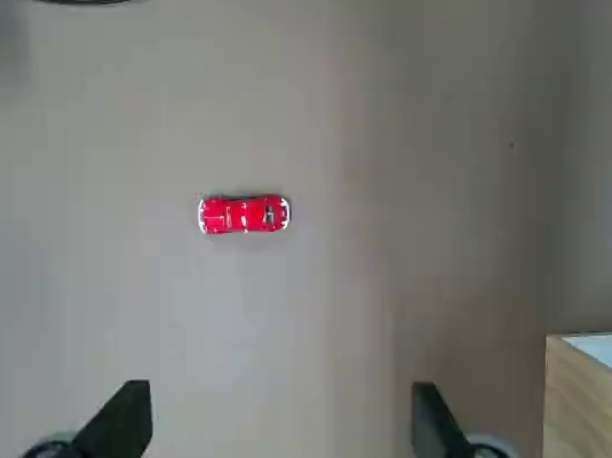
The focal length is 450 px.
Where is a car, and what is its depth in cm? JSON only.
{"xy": [243, 216], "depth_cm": 56.5}
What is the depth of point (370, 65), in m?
0.565
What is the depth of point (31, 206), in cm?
58.6
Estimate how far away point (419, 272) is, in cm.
60.2
